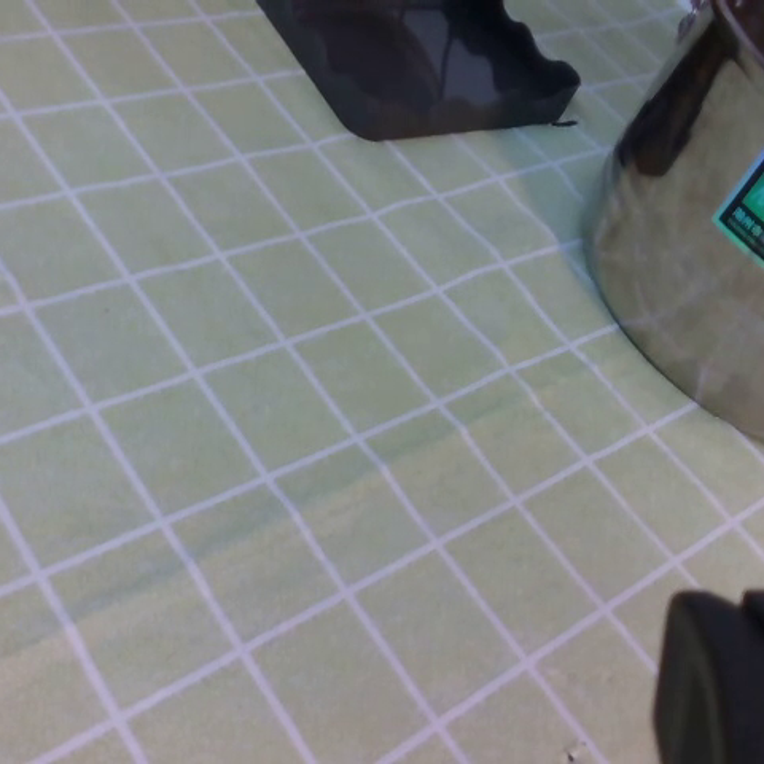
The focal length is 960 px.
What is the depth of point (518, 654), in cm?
31.1
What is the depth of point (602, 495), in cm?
36.2
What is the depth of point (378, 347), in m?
0.372
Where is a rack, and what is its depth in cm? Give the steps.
Pixel: (419, 64)
Edges: (304, 70), (575, 70)
Span in pixels = 575 - 304 = 271 px
True span ≈ 14.5 cm
Distance from the camera = focal length × true span / span in pixels = 960 × 14.5 / 271 = 51.4 cm
